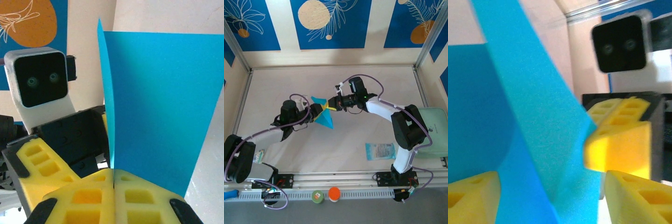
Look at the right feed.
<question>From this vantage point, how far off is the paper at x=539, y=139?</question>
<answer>Approximately 7.7 cm.</answer>
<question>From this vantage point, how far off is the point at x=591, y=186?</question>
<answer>Approximately 10.5 cm.</answer>
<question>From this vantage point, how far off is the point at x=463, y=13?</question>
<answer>Approximately 23.8 cm.</answer>
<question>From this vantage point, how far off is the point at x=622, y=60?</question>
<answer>Approximately 15.5 cm.</answer>
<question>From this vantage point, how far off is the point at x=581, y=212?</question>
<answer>Approximately 10.1 cm.</answer>
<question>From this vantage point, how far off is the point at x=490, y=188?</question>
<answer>Approximately 7.8 cm.</answer>
